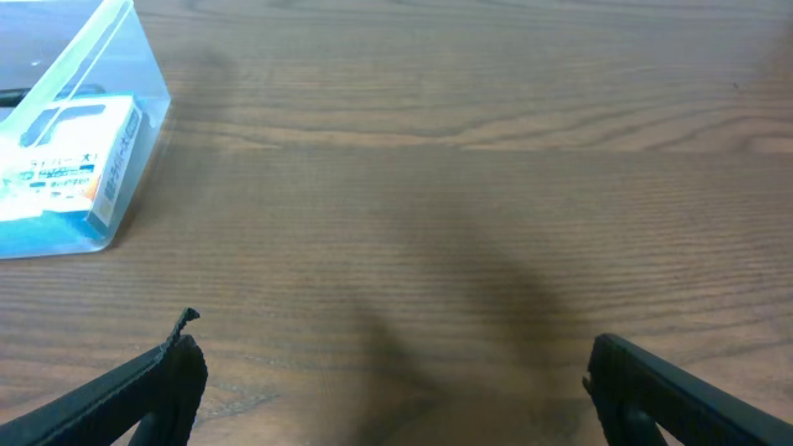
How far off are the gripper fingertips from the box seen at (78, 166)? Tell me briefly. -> Looks like 268 millimetres.
